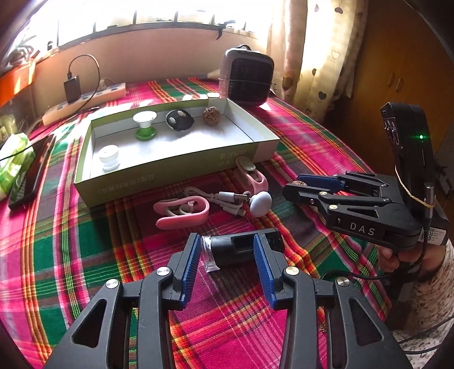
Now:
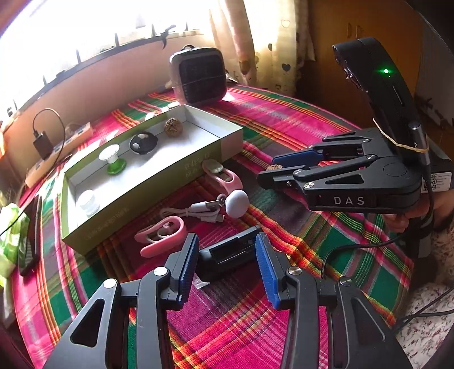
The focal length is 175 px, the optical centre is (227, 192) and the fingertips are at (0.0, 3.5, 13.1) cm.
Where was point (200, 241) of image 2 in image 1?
[218, 228]
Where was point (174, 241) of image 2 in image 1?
[196, 220]
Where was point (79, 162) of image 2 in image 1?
[109, 116]
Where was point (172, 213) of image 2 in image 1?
[198, 194]
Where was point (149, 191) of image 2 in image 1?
[178, 167]
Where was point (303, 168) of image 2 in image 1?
[328, 192]
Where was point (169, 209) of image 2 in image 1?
[195, 189]
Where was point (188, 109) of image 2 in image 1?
[229, 104]
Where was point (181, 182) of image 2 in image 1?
[212, 168]
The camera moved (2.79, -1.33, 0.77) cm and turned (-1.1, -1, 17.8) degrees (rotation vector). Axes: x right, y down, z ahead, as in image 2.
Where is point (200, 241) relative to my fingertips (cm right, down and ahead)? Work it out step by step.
In image 1: (218, 228)
Lens distortion: small
Without the rotation = (218, 228) rotated by (1.1, 1, -17.8) degrees = (232, 225)
Parallax in x = 232 - 200 = 32 px
Pixels from centre = 232 - 227 = 5 px
Depth = (focal length × move right - pixels from centre × move ahead) / parallax = (175 × 2.79 - 5 × 0.77) / 32 = (488.25 - 3.85) / 32 = 484.4 / 32 = 15.1 cm
Right of the camera ≈ -2.3 cm
Down from the camera ≈ 4.4 cm
From the fingertips = (right, down, depth) - fingertips = (-2.3, 4.4, 15.1) - (0.0, 3.5, 13.1) = (-2.3, 0.9, 2.0) cm
Between the fingers? no
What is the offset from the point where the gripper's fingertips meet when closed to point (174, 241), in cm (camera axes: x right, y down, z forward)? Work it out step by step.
In image 1: (196, 220)
Lens distortion: too large to triangulate
Depth by eye ≈ 13.6 cm
Right of the camera ≈ -4.3 cm
Down from the camera ≈ 4.0 cm
From the fingertips = (right, down, depth) - fingertips = (-4.3, 4.0, 13.6) - (0.0, 3.5, 13.1) = (-4.3, 0.5, 0.5) cm
Between the fingers? maybe
